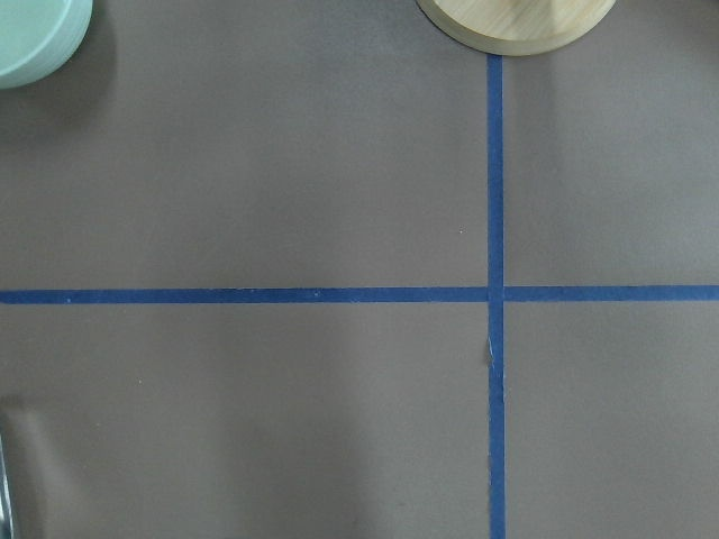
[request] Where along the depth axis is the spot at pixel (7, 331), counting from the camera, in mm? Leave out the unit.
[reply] 356
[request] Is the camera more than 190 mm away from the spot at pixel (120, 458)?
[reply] yep
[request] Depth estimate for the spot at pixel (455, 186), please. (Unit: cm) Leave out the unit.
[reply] 34.5
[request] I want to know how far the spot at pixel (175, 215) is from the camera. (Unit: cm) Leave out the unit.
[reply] 35.3
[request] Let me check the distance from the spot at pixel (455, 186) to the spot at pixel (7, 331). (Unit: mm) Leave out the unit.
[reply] 322
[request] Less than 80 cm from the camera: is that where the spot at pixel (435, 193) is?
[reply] yep
